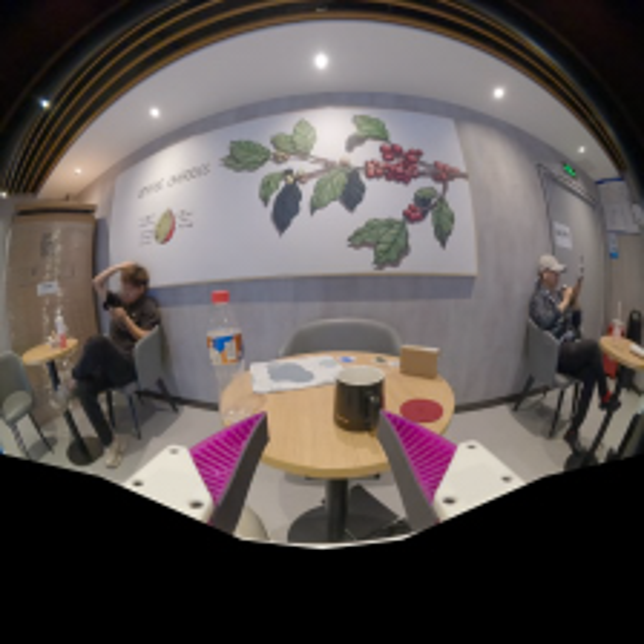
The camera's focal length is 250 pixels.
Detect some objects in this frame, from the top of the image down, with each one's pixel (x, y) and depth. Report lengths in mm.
- botanical wall picture: [294, 179], 1406 mm
- gray chair: [320, 334], 1428 mm
- plastic bottle: [222, 334], 390 mm
- gray chair: [148, 355], 1405 mm
- brown cardboard box: [418, 360], 618 mm
- white paper sheet: [280, 375], 671 mm
- black mug: [360, 392], 393 mm
- red round coaster: [415, 409], 457 mm

